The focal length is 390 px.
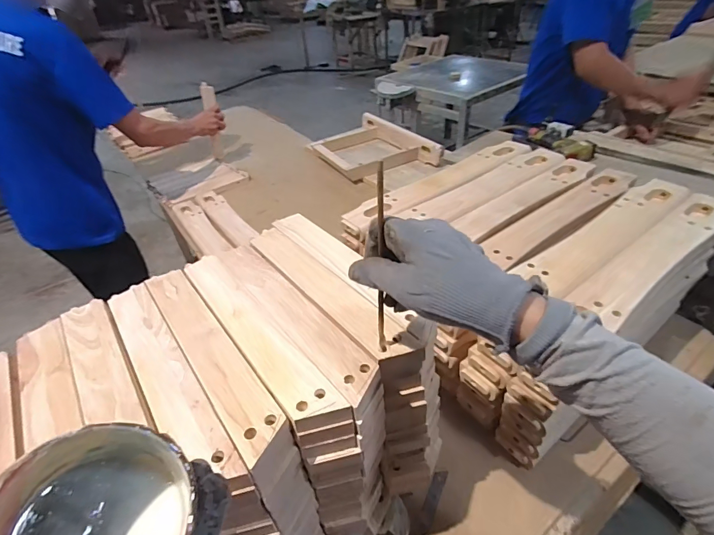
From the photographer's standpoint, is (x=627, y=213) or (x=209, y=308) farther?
(x=627, y=213)

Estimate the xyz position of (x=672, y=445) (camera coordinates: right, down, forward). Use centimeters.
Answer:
(17.1, 9.6, 21.2)

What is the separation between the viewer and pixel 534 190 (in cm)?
72.0

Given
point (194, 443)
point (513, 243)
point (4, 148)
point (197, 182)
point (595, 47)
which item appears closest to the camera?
point (194, 443)

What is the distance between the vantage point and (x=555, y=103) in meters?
1.333

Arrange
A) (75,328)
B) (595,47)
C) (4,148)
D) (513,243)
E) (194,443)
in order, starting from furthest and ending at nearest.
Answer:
(595,47) → (4,148) → (513,243) → (75,328) → (194,443)

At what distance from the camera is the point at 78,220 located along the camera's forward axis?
112.9 centimetres

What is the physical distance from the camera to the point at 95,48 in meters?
1.215

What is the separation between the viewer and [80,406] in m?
0.341

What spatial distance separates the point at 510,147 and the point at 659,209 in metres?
0.328

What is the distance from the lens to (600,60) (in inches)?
45.68

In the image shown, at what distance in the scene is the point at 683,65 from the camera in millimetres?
1181

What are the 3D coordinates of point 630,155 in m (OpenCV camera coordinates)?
(0.807, -0.331, 1.151)

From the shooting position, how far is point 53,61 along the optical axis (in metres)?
0.916

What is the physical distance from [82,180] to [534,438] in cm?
123.9

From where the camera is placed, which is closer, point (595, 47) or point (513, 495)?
point (513, 495)

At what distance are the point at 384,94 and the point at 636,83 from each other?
1555 mm

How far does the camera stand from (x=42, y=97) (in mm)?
959

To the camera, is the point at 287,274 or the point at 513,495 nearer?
the point at 287,274

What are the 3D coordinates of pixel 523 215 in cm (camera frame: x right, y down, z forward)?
(28.2, -8.8, 66.1)

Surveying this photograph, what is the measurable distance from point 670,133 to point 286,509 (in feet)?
5.188

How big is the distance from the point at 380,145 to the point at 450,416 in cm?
110.0

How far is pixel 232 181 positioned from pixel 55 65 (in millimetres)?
541
